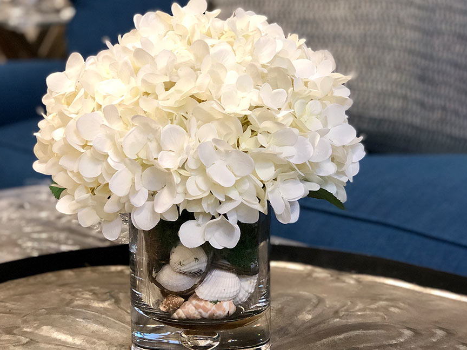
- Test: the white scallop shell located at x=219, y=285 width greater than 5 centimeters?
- no
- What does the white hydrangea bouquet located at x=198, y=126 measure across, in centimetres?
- 22.0 centimeters
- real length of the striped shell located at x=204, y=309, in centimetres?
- 4.7 centimeters
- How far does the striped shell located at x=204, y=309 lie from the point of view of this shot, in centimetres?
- 78.4 centimeters
